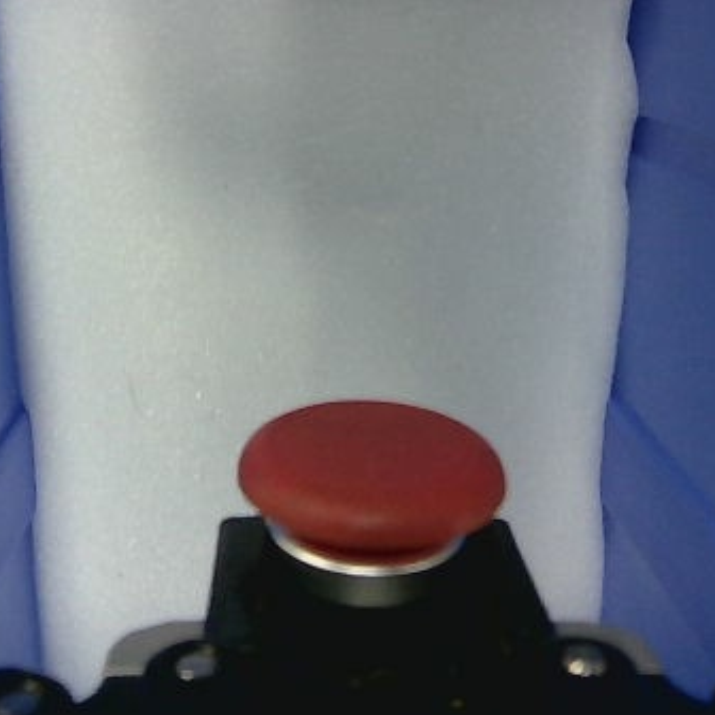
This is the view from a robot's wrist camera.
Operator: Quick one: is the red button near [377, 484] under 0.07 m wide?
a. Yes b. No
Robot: a. Yes
